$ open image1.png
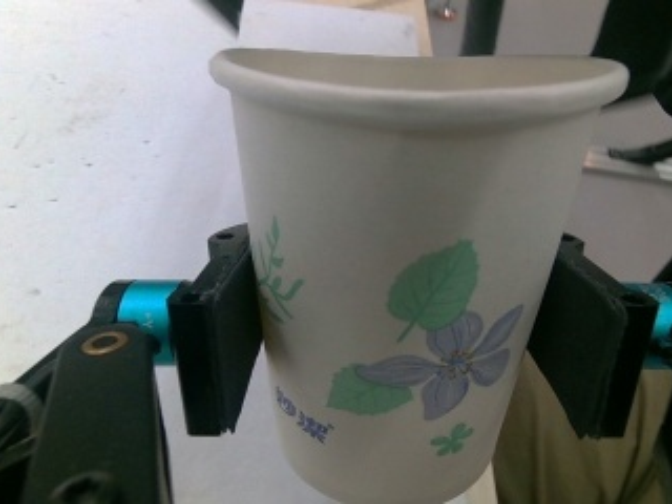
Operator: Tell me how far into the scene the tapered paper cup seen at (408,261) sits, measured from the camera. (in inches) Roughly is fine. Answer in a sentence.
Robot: The tapered paper cup seen at (408,261) lies at roughly 3 inches from the camera.
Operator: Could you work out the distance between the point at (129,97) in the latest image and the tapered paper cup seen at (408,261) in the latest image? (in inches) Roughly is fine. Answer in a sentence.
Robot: The Euclidean distance from the point at (129,97) in the latest image to the tapered paper cup seen at (408,261) in the latest image measures 11 inches.
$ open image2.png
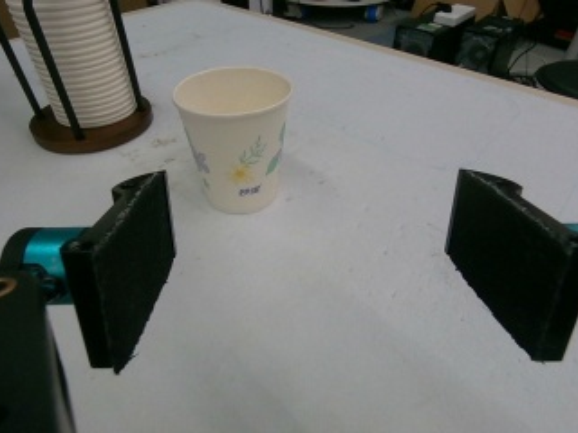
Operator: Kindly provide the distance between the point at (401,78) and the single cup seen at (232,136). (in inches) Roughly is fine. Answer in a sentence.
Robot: distance from the point at (401,78) to the single cup seen at (232,136) is roughly 12 inches
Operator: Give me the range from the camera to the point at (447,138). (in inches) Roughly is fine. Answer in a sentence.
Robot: Looking through the camera, the point at (447,138) is about 14 inches away.
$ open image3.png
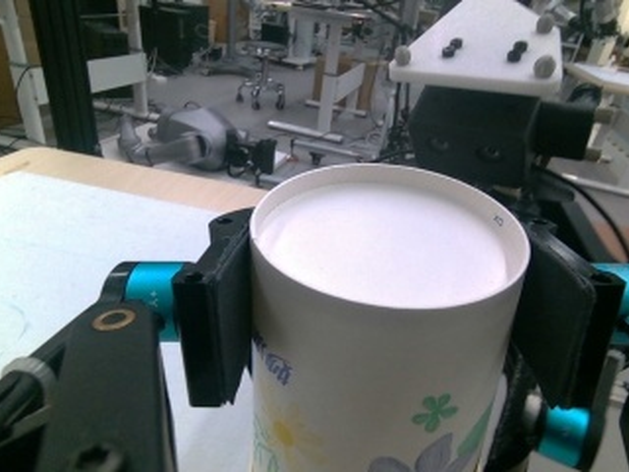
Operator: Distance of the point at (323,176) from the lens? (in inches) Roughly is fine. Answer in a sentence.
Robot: The distance between the lens and the point at (323,176) is 4 inches.
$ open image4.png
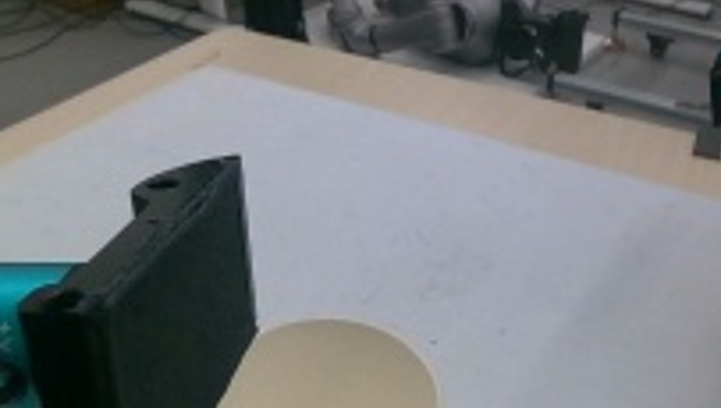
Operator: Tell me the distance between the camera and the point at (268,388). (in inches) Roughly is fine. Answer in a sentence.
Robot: In this image, the depth of the point at (268,388) is roughly 10 inches.
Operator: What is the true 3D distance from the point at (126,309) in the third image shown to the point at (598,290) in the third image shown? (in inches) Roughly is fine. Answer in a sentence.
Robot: The 3D distance between the point at (126,309) in the third image shown and the point at (598,290) in the third image shown comes to 3 inches.
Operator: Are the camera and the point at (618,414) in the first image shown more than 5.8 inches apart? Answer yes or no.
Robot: no
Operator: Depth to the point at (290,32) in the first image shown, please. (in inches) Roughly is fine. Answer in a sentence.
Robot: The depth of the point at (290,32) in the first image shown is 14 inches.
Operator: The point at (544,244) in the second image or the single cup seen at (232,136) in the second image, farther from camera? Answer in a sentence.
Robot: Out of the point at (544,244) in the second image and the single cup seen at (232,136) in the second image, the one further from the camera is the single cup seen at (232,136) in the second image.
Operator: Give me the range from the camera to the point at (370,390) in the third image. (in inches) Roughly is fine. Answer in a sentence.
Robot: The z-distance from the camera to the point at (370,390) in the third image is 3 inches.
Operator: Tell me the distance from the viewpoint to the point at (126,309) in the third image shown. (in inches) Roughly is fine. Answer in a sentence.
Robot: Seen from the camera, the point at (126,309) in the third image shown lies at a depth of 3 inches.
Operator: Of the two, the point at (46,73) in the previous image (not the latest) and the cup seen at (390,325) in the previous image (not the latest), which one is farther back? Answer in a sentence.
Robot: Ranking the point at (46,73) in the previous image (not the latest) and the cup seen at (390,325) in the previous image (not the latest) by depth, the farther comes out as the point at (46,73) in the previous image (not the latest).
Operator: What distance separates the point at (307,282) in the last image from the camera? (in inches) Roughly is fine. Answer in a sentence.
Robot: The image puts the point at (307,282) in the last image at a depth of 16 inches.
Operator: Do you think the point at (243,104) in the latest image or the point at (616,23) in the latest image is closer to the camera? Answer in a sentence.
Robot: Of the point at (243,104) in the latest image and the point at (616,23) in the latest image, nearest the camera position is the point at (243,104) in the latest image.
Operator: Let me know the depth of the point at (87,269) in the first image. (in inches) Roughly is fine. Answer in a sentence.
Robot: In camera coordinates, the point at (87,269) in the first image has a depth of 9 inches.
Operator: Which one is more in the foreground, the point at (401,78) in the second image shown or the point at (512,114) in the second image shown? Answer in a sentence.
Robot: Comparing how far the point at (401,78) in the second image shown and the point at (512,114) in the second image shown are from the camera, the nearer is the point at (512,114) in the second image shown.
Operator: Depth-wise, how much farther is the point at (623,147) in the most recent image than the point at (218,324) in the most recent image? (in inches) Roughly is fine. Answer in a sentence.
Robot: The difference in camera distance, the point at (623,147) in the most recent image minus the point at (218,324) in the most recent image, is 17 inches.
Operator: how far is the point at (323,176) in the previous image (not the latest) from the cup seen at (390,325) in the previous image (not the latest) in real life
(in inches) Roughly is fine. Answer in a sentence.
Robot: The cup seen at (390,325) in the previous image (not the latest) and the point at (323,176) in the previous image (not the latest) are 2 inches apart.
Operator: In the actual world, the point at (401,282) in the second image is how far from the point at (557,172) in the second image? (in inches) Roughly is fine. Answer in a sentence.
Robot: In the real scene, the point at (401,282) in the second image and the point at (557,172) in the second image are separated by 7 inches, point to point.
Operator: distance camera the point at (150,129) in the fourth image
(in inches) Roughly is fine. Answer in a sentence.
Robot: From where the picture was taken, the point at (150,129) in the fourth image is about 21 inches away.
